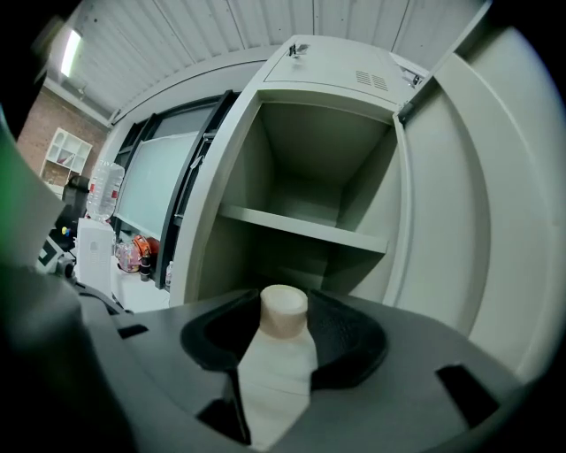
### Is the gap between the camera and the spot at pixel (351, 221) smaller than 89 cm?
yes

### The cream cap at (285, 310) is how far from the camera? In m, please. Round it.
~0.09 m

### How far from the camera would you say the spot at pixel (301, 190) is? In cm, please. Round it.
~56 cm

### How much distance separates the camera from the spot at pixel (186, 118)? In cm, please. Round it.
~126 cm

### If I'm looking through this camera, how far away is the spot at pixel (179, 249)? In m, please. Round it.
~0.15 m

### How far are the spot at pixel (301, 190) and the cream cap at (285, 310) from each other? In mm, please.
~520 mm

